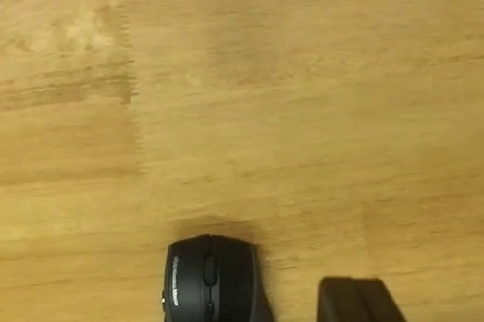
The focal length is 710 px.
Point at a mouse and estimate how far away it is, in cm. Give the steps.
Pixel: (213, 298)
Edge pixels: (164, 311), (265, 291)
Span in pixels = √((265 − 164)² + (311 − 291)²) = 103 px
Real span ≈ 6.4 cm
Distance = focal length × real span / span in pixels = 710 × 6.4 / 103 = 44.1 cm
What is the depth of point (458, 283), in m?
0.45
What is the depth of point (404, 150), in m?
0.43
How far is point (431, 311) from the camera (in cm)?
45.9
